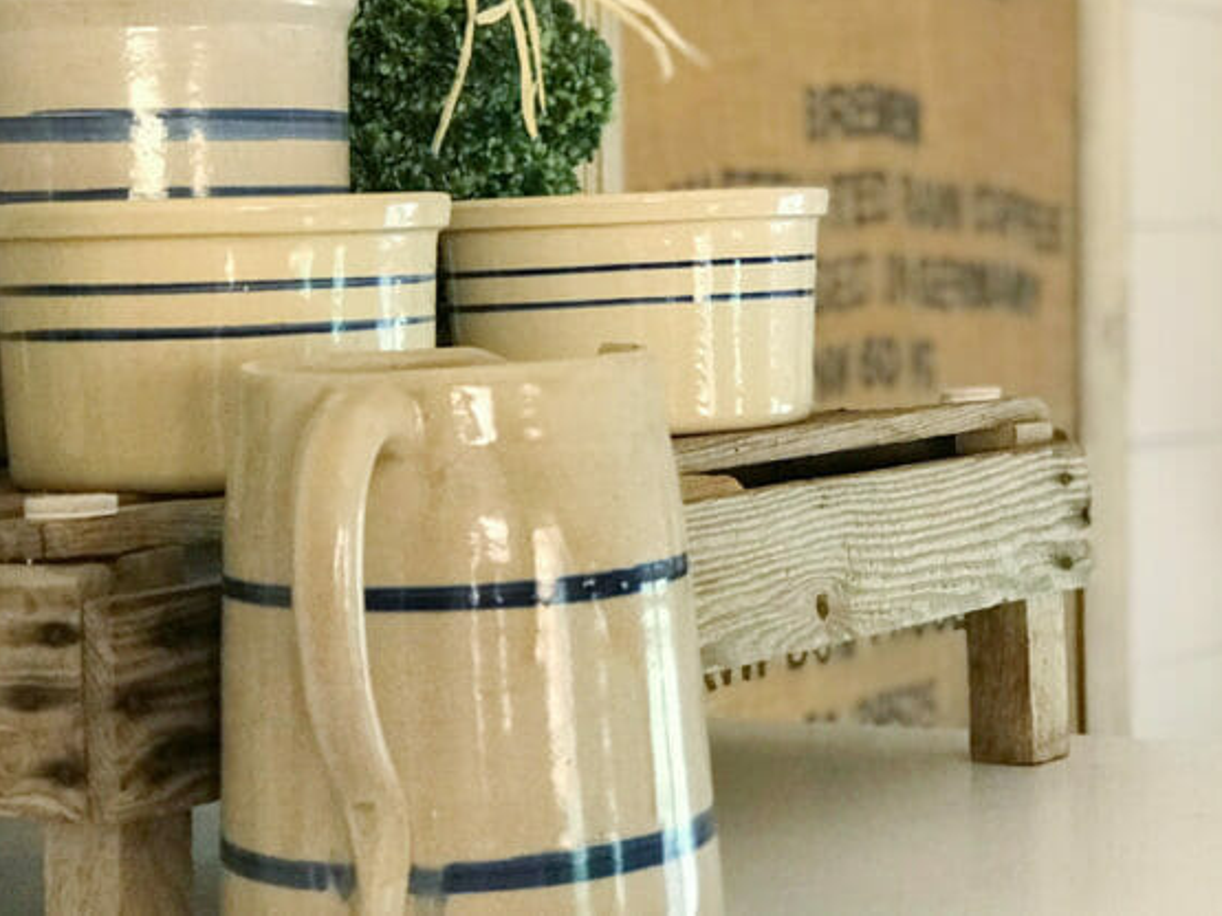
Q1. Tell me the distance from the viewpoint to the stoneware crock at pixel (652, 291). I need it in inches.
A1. The stoneware crock at pixel (652, 291) sits about 54.0 in away.

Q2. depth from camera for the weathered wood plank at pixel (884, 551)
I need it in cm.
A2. Roughly 142.3 cm from the viewpoint.

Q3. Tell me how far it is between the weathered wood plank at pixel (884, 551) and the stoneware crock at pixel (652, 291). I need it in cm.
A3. Roughly 14.2 cm.

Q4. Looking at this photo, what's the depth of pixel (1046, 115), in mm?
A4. Roughly 2982 mm.

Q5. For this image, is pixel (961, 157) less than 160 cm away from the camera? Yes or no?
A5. No

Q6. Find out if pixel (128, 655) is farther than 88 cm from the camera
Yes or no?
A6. Yes

